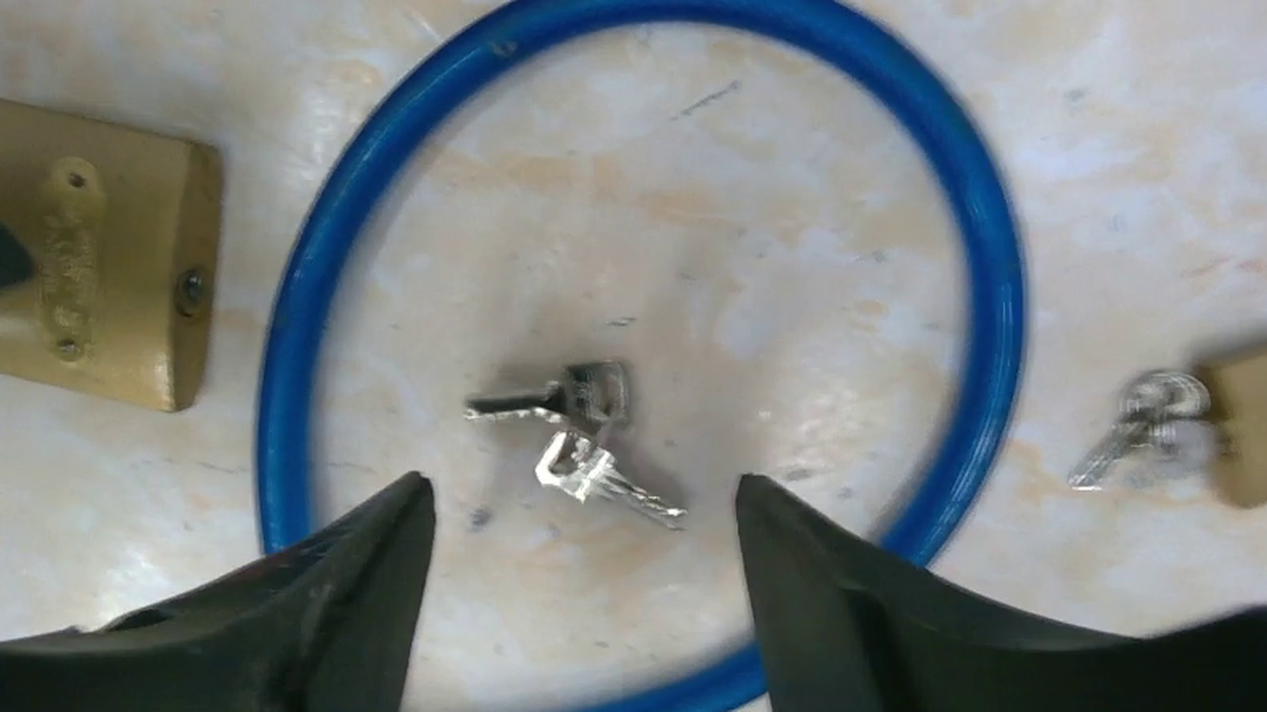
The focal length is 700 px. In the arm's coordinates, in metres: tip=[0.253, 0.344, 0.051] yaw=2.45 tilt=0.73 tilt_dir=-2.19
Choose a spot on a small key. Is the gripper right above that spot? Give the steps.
Small key: pixel (578, 470)
Going straight down, the gripper lands at: (600, 452)
Error right in the picture ≈ -0.006 m
Error up in the picture ≈ -0.005 m
Picture right, in the arm's axes = (cos(yaw), sin(yaw)) = (cos(2.45), sin(2.45)) = (-0.770, 0.638)
Picture up, in the arm's axes = (-sin(yaw), cos(yaw)) = (-0.638, -0.770)
Move = error right * picture right + error up * picture up = -0.006 * (-0.770, 0.638) + (-0.005) * (-0.638, -0.770) = (0.008, 0.000) m
Target = tip + move = (0.253, 0.344) + (0.008, 0.000) = (0.261, 0.344) m
Length of the move = sqrt(0.008^2 + 0.000^2) = 0.008 m
Lined up (within 0.02 m)? 0.008 < 0.02, so yes
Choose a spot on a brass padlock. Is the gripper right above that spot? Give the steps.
Brass padlock: pixel (100, 188)
Going straight down, the gripper lands at: (600, 452)
Error right in the picture ≈ -0.116 m
Error up in the picture ≈ 0.063 m
Picture right, in the arm's axes = (cos(yaw), sin(yaw)) = (cos(2.45), sin(2.45)) = (-0.770, 0.638)
Picture up, in the arm's axes = (-sin(yaw), cos(yaw)) = (-0.638, -0.770)
Move = error right * picture right + error up * picture up = -0.116 * (-0.770, 0.638) + 0.063 * (-0.638, -0.770) = (0.049, -0.123) m
Target = tip + move = (0.253, 0.344) + (0.049, -0.123) = (0.302, 0.221) m
Length of the move = sqrt(0.049^2 + (-0.123)^2) = 0.132 m
Lined up (within 0.02 m)? 0.132 >= 0.02, so no
